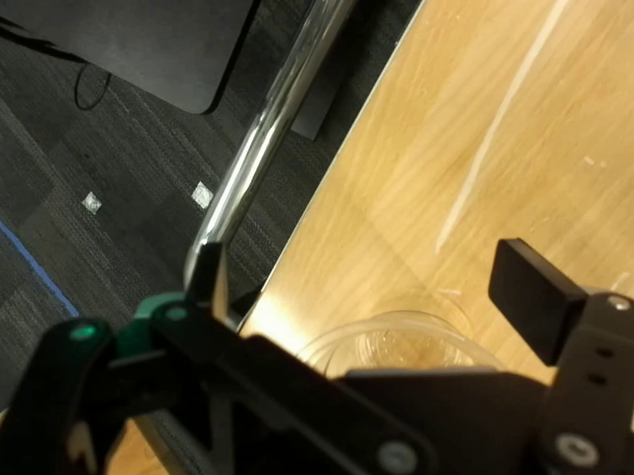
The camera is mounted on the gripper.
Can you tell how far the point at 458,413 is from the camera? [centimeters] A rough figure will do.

Approx. 9cm

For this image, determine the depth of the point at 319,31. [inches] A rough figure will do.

Approx. 11in

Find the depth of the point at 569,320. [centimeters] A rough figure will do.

Approx. 12cm

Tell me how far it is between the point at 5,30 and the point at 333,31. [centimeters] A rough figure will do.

Approx. 43cm

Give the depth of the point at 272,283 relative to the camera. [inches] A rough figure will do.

Approx. 11in

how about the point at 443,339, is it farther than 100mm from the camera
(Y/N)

Y

